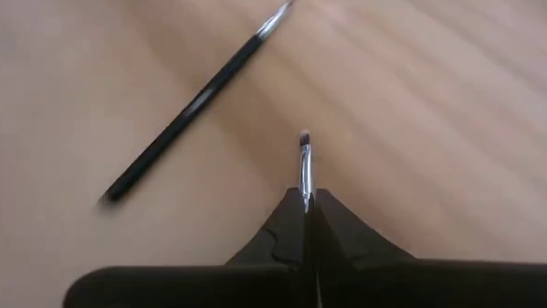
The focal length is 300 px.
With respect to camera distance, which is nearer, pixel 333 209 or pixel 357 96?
pixel 333 209

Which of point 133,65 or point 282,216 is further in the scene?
point 133,65

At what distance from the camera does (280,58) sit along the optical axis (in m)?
0.142

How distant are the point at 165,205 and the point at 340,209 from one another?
61 millimetres

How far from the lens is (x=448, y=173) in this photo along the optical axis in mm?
121

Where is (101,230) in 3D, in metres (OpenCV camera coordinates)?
(-0.058, 0.026, 0.101)

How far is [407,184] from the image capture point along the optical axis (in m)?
0.118

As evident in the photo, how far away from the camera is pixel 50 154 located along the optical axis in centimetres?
11.2

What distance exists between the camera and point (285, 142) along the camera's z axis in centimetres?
12.2

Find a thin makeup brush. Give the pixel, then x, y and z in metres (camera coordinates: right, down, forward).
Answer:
[305,170], at (0.013, 0.006, 0.117)

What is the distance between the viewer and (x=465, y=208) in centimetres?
11.5

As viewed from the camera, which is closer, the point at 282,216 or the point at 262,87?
the point at 282,216

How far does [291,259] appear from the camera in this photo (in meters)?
0.060

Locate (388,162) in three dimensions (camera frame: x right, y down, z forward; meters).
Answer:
(0.047, 0.003, 0.121)

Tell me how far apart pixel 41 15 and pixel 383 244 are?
0.179 m

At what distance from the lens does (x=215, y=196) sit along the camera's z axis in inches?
4.31

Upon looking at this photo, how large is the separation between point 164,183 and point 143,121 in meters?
0.030

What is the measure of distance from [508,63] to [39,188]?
0.221 metres
